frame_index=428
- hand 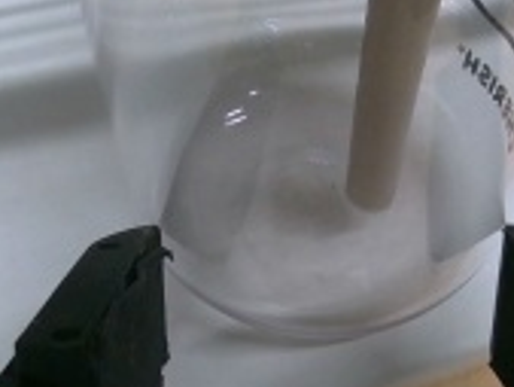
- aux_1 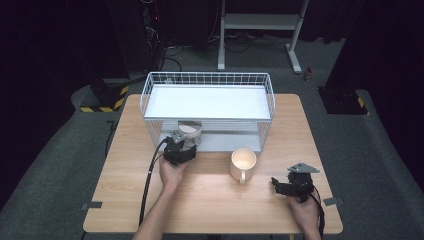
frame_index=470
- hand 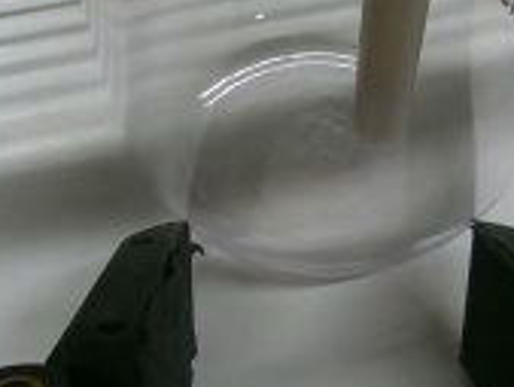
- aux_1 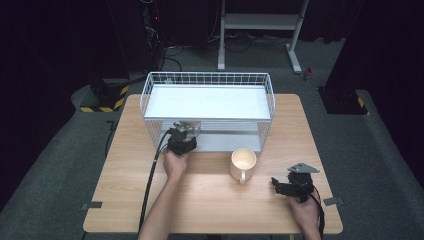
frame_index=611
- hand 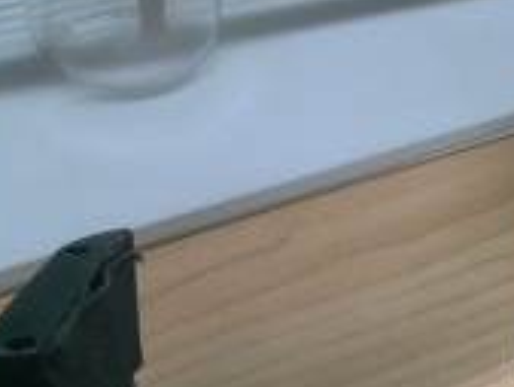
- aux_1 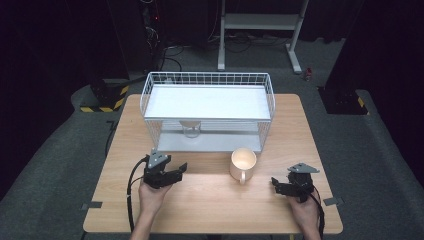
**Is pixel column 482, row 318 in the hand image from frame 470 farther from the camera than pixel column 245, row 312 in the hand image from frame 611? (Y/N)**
N

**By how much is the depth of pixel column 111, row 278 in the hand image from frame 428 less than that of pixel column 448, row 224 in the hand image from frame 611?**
16.3 cm

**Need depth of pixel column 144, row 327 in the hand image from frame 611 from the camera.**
Approximately 20.1 cm

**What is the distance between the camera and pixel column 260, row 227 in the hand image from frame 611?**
Approximately 23.4 cm

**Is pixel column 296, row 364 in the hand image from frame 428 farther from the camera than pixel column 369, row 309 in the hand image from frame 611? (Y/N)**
N

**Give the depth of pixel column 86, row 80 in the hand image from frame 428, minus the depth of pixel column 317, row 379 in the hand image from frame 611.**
-3.3 cm

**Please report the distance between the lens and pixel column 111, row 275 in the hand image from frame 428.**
Approximately 8.3 cm

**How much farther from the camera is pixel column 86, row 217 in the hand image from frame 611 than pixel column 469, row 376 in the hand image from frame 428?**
7.4 cm

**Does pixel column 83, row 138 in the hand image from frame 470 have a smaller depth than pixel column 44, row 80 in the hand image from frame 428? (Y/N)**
Y

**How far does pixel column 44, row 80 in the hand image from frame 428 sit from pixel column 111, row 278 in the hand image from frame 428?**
Approximately 9.4 cm

